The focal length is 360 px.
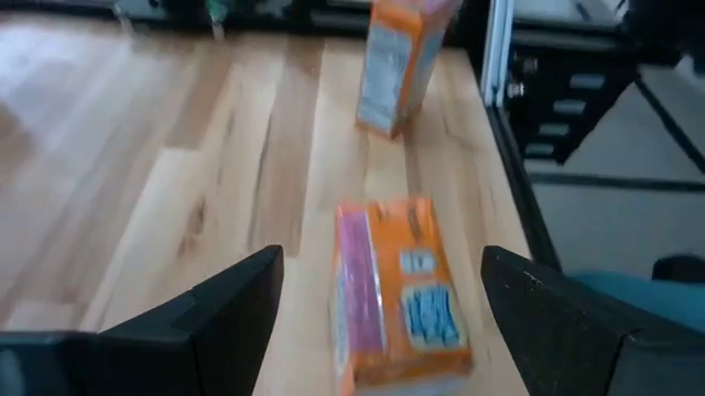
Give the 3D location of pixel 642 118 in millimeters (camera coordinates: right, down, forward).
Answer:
(1467, -422, 1798)

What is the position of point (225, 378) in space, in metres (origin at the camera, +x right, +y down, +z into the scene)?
(-0.026, 0.035, 0.070)

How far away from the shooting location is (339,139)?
348 millimetres

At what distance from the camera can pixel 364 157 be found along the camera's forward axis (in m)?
0.335

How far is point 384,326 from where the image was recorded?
123 mm

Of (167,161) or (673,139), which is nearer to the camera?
(167,161)

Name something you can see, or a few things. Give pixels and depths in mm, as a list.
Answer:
- orange cereal box (398,292): 129 mm

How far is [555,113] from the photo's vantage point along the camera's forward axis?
0.528 m

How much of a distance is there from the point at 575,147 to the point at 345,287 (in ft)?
1.918

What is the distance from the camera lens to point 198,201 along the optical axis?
291mm

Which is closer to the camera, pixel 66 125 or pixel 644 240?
pixel 66 125

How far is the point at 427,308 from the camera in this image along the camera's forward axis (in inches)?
4.95

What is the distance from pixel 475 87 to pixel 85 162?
15.91 inches

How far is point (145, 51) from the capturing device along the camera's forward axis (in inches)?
15.94

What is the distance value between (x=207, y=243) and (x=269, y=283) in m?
0.198

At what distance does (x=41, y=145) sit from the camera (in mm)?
310

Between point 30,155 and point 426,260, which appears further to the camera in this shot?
point 30,155

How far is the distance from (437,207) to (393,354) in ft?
0.670
